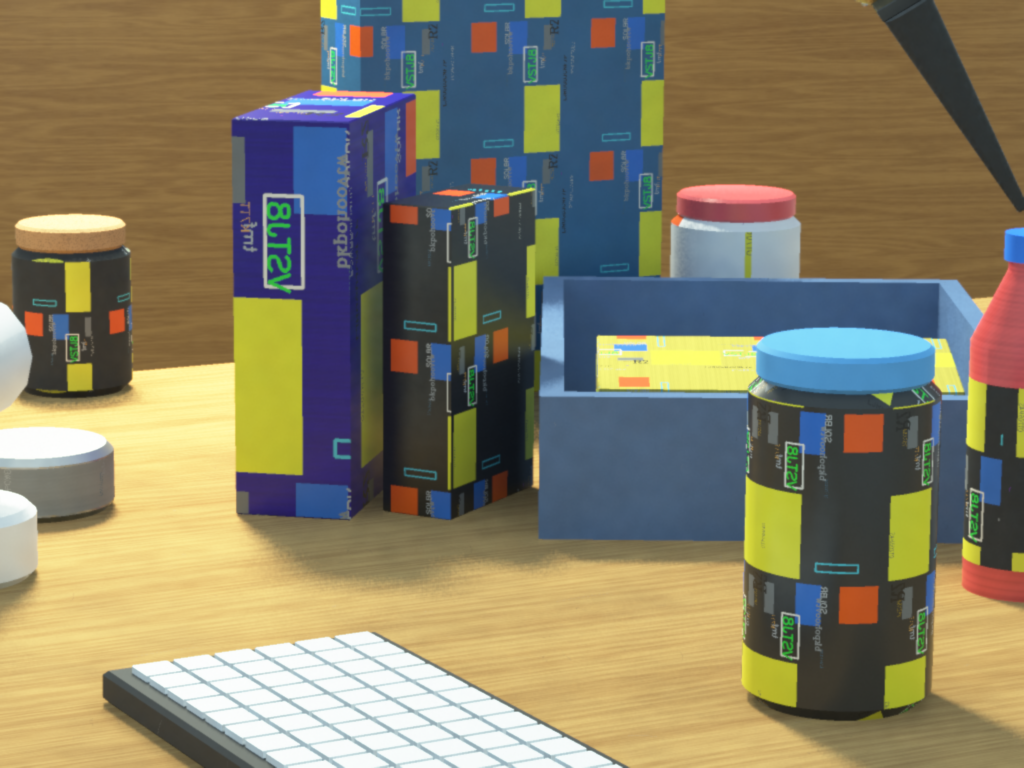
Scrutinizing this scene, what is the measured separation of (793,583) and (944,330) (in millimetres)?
653

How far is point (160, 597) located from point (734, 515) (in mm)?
305

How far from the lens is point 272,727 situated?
47.62 inches

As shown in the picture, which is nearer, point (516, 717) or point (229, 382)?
point (516, 717)

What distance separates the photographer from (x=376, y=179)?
163.5 cm

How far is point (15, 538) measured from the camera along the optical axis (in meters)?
1.48

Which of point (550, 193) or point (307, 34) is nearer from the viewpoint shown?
point (550, 193)

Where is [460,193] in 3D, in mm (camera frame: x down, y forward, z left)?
(-102, 1640, 27)

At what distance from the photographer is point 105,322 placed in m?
1.92

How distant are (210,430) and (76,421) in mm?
87

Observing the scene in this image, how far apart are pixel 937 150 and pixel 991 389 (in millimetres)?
3559

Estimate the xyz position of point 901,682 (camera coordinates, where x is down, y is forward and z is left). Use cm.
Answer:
(12.4, 127.7, -16.2)

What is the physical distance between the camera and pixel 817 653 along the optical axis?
1.27m

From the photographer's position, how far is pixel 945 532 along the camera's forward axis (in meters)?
1.57

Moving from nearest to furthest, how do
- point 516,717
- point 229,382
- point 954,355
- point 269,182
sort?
point 516,717 < point 269,182 < point 954,355 < point 229,382

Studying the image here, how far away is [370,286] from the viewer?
64.30 inches

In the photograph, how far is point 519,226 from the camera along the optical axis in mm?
1651

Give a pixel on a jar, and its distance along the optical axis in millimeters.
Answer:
(74, 304), 1907 millimeters
